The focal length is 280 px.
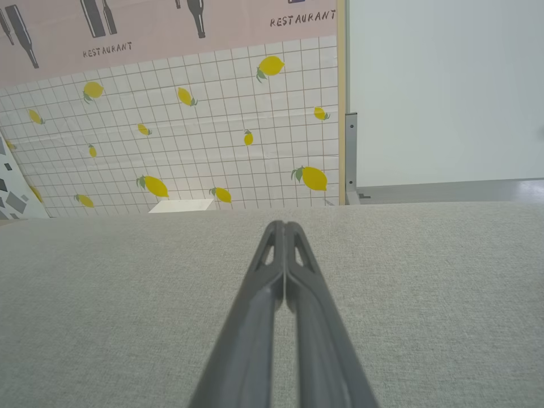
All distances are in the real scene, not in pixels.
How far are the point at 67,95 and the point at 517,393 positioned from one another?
123.0 cm

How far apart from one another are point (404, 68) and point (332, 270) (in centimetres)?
86.1

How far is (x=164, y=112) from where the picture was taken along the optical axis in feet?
2.965

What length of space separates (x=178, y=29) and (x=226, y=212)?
0.623m

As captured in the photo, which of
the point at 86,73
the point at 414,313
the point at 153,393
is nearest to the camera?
the point at 153,393

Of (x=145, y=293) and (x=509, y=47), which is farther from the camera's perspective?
(x=509, y=47)

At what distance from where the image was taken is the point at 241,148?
36.29 inches

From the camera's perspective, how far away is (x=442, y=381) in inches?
7.51

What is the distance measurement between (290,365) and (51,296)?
288 millimetres

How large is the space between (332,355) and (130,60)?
1010 millimetres

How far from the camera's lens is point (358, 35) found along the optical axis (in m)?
0.871

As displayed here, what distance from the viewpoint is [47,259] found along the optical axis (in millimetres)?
393

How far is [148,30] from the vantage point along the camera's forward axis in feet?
2.605

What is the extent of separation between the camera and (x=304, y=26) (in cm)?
73.5

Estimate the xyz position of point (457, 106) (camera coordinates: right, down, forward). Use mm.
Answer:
(621, -325, 920)

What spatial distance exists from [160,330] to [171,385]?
0.186ft

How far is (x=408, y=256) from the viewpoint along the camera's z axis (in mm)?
307

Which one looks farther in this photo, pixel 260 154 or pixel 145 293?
pixel 260 154

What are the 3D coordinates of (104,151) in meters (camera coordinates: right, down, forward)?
(-0.603, -0.191, 1.010)

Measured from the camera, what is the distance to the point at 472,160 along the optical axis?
994 mm

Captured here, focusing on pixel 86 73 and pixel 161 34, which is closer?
pixel 161 34

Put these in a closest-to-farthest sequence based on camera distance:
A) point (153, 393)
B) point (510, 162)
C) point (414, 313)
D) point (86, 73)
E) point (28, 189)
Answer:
point (153, 393), point (414, 313), point (86, 73), point (510, 162), point (28, 189)

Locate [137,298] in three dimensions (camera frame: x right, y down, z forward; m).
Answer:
(-0.142, 0.101, 0.298)
